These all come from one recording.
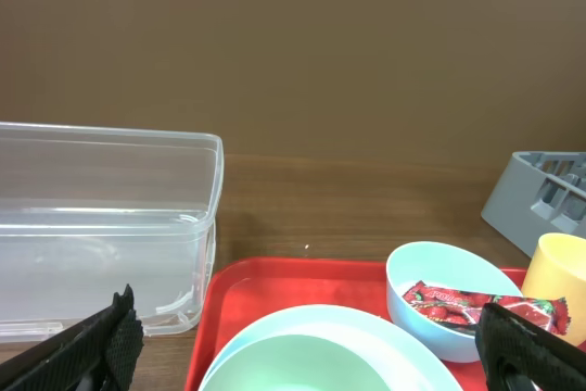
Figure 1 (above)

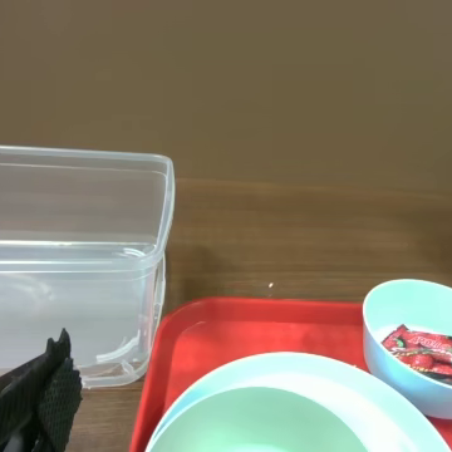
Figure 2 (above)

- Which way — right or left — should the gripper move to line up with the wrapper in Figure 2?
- right
